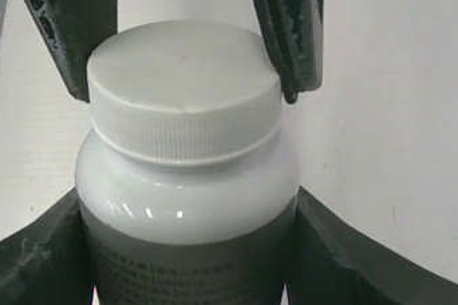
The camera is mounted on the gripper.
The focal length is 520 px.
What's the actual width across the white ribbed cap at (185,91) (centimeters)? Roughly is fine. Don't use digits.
four centimetres
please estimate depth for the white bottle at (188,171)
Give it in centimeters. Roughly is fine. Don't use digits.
ten centimetres
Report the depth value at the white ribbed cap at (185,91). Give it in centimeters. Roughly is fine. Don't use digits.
nine centimetres
